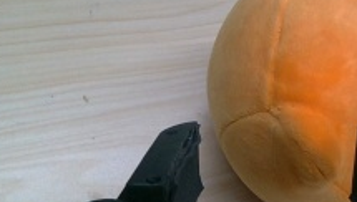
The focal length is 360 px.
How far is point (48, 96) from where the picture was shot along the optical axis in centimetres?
23.7

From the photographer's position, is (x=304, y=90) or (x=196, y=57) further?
(x=196, y=57)

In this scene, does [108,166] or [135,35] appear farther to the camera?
[135,35]

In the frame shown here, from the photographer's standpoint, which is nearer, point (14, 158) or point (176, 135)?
point (176, 135)

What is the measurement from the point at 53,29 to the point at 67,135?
87mm

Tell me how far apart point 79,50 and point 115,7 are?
5.0 cm

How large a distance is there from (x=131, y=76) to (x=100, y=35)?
0.043m

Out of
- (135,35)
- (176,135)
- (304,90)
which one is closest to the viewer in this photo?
(176,135)

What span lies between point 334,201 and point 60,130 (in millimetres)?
160

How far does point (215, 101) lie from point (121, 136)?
0.084 metres

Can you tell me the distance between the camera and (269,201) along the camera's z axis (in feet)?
0.490

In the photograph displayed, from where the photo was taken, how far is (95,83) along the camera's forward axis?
24.5 cm

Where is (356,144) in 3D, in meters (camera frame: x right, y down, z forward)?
(0.054, 0.013, 0.101)

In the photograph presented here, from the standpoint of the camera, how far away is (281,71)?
0.127m

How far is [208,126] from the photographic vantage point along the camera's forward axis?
0.756 feet

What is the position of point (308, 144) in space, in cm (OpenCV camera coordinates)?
(4.4, 1.5, 11.8)

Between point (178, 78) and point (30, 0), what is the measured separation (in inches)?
4.77

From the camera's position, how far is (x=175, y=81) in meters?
0.250

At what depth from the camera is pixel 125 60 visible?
258mm

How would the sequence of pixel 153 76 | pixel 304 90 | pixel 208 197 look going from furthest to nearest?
pixel 153 76 → pixel 208 197 → pixel 304 90

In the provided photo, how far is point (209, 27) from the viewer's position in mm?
286

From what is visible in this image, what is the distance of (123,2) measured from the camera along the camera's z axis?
0.294 meters

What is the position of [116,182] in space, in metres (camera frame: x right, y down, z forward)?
(-0.033, 0.045, 0.205)
